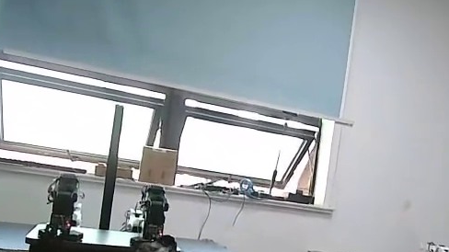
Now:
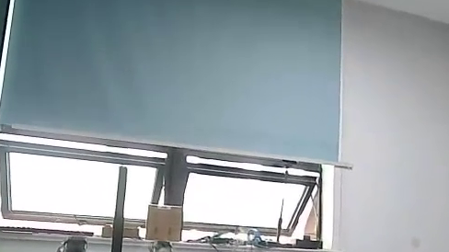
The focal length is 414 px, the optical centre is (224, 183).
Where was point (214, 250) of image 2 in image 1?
[207, 197]
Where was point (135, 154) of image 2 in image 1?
[133, 92]
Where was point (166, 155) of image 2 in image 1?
[164, 96]
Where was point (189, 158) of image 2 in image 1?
[187, 101]
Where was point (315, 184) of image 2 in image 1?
[313, 138]
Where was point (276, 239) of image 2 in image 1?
[268, 191]
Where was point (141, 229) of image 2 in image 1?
[134, 170]
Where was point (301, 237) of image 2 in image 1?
[293, 191]
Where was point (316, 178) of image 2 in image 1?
[314, 133]
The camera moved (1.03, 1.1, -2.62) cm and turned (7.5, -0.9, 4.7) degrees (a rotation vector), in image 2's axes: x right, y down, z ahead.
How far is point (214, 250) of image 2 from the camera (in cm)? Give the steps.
In image 1: (207, 197)
Lens distortion: small
Corrected for the turn = (207, 197) rotated by (-7.5, 0.9, -4.7) degrees = (217, 253)
Shift in x = 217 - 214 = 3 px, too small to triangulate
Depth: about 224.9 cm
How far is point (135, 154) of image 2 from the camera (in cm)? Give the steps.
In image 1: (133, 92)
Lens distortion: small
Corrected for the turn = (133, 92) rotated by (-7.5, 0.9, -4.7) degrees = (137, 155)
Shift in x = 137 - 135 = 2 px, too small to triangulate
Depth: about 233.2 cm
